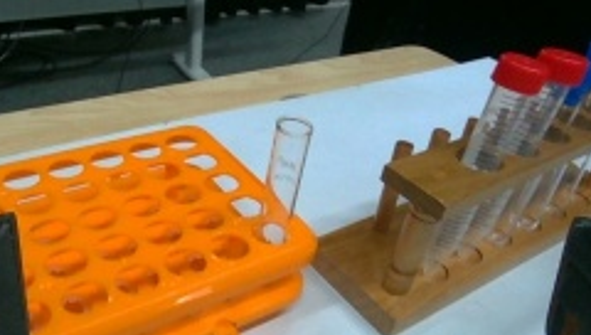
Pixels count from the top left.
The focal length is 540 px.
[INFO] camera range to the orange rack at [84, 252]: 220 mm.
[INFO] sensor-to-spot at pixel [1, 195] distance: 241 mm.
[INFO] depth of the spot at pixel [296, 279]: 263 mm.
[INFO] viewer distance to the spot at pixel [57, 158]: 272 mm.
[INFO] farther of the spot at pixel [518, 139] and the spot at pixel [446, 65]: The spot at pixel [446, 65].
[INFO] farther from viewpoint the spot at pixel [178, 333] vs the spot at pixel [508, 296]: The spot at pixel [508, 296].
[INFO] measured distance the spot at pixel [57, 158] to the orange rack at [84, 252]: 76 mm.
